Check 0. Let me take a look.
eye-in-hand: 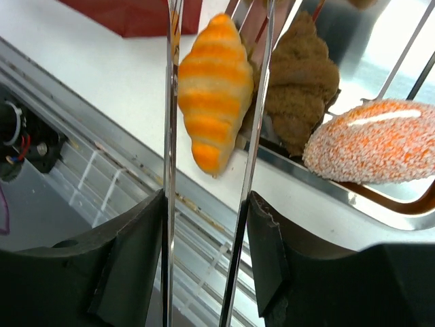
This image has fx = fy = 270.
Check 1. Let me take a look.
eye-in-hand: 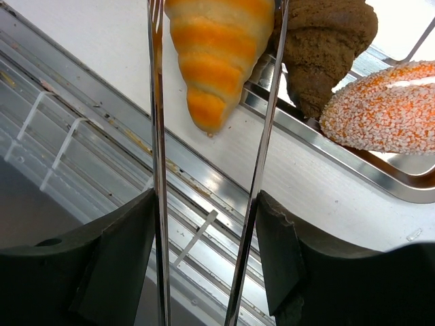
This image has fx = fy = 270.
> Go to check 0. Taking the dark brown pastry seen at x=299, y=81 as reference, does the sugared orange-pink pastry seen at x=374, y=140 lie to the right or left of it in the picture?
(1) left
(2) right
(2) right
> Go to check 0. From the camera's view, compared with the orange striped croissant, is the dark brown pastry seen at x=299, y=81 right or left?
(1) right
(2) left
(1) right
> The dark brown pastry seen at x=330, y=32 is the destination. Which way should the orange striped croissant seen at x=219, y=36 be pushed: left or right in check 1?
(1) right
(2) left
(1) right
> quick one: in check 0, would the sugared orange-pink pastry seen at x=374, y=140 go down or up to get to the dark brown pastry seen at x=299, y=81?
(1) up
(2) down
(1) up
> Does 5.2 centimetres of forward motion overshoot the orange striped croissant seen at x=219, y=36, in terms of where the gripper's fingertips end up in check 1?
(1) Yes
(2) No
(2) No
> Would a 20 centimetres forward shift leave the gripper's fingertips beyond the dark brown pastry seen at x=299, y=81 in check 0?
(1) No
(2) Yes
(2) Yes
